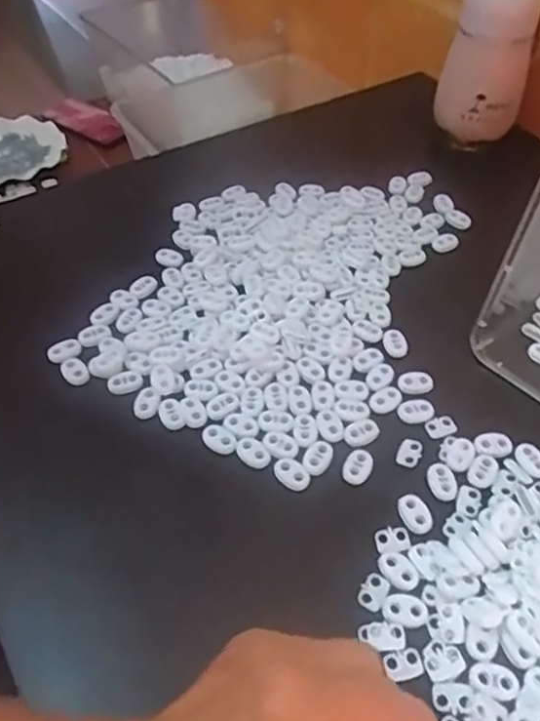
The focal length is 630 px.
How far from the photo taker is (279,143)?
688 millimetres

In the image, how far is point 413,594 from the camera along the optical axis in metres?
0.330

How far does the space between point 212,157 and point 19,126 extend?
57.0 cm

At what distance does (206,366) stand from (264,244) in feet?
0.426

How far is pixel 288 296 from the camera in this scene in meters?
0.459

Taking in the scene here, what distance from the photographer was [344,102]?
27.21 inches

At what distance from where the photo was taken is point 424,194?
56.3 cm

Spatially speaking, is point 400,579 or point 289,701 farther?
point 400,579

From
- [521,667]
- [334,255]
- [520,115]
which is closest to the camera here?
[521,667]

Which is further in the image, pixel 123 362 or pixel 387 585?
pixel 123 362

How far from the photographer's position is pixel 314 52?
0.875 m

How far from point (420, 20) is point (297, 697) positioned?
88.0 centimetres

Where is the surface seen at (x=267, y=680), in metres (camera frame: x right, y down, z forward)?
(-0.001, 0.113, 0.229)

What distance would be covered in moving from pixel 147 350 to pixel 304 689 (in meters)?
0.254

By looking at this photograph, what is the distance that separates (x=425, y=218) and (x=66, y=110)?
811 mm

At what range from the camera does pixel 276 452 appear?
1.257 feet

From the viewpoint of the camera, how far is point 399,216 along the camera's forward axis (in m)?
0.537

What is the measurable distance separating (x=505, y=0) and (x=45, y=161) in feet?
2.377

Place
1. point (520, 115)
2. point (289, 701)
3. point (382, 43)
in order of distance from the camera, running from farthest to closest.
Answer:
point (382, 43), point (520, 115), point (289, 701)

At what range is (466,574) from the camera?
33.2cm

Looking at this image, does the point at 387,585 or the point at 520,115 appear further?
the point at 520,115

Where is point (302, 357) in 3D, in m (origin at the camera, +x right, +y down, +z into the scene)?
(0.022, -0.002, 0.428)

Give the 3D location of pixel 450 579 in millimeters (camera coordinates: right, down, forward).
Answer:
(93, 112, 331)
